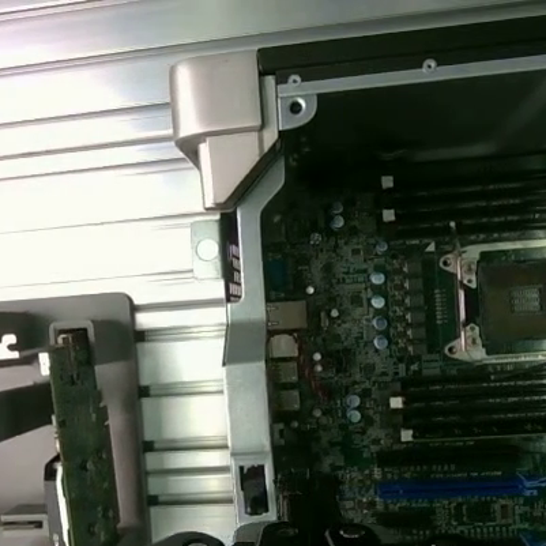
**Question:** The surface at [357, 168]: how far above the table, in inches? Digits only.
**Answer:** 0.9

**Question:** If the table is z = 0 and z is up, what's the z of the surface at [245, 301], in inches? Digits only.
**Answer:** 5.9

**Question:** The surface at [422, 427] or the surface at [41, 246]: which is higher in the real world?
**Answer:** surface at [422, 427]

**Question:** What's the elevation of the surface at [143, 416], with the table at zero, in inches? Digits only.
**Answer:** 0.0

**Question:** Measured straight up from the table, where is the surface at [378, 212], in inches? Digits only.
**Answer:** 0.7

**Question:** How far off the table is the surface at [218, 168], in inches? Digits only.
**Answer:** 6.4

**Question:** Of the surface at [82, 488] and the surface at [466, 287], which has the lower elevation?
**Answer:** surface at [466, 287]

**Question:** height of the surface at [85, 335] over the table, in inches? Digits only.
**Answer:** 1.8

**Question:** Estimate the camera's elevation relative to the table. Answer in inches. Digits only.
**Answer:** 14.4

